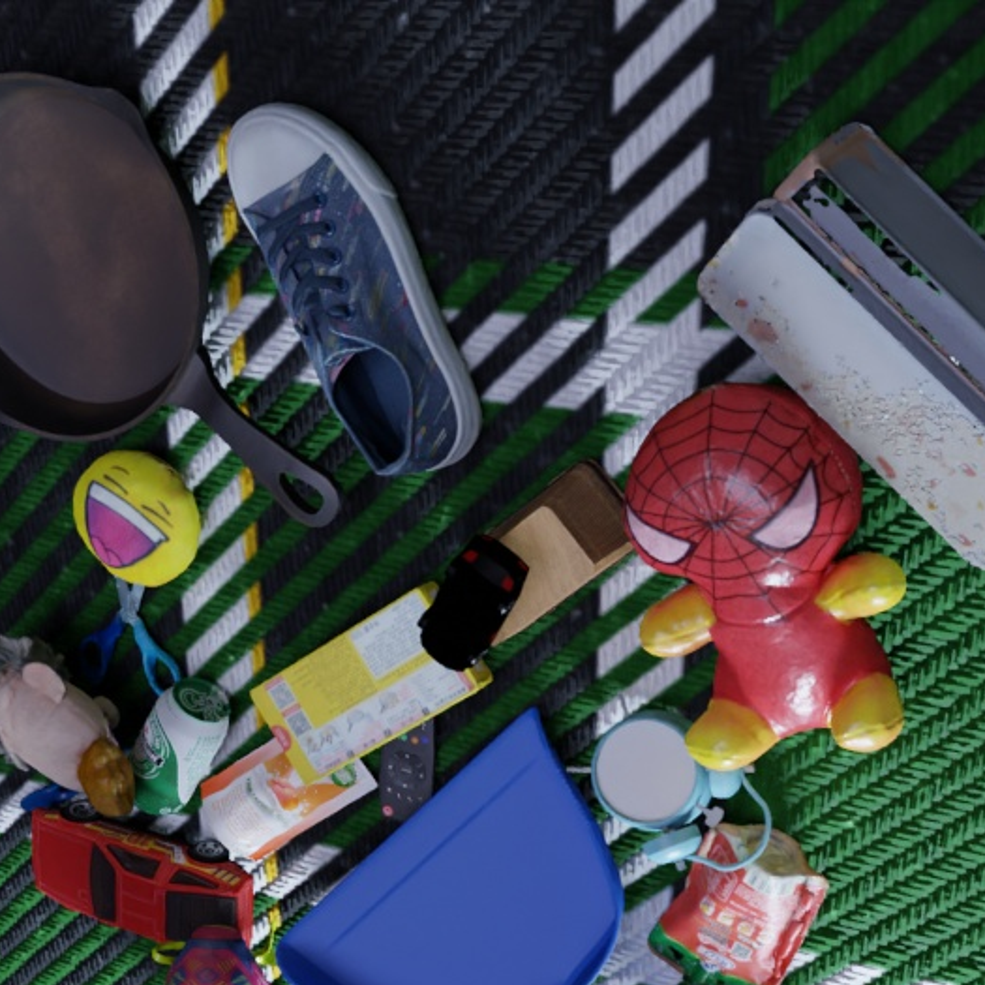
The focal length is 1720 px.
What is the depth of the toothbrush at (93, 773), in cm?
128.8
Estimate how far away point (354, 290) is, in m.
0.96
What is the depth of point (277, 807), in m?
1.17
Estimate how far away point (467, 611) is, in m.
0.97
